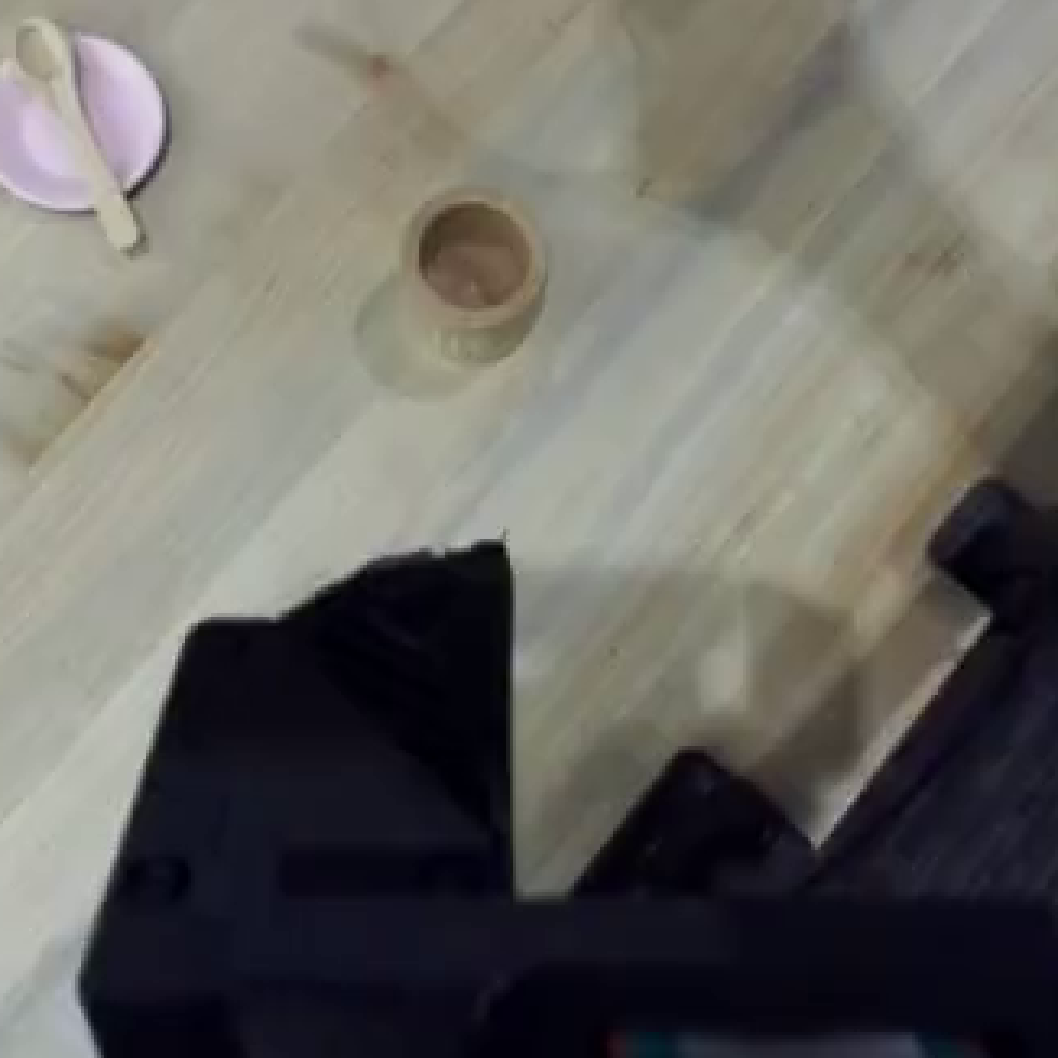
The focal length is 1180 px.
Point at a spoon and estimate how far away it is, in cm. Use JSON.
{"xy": [43, 40], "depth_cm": 51.0}
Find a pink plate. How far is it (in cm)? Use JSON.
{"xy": [21, 134], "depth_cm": 51.2}
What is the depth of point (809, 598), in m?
0.508
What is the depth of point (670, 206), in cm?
52.8
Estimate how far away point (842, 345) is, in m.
0.524
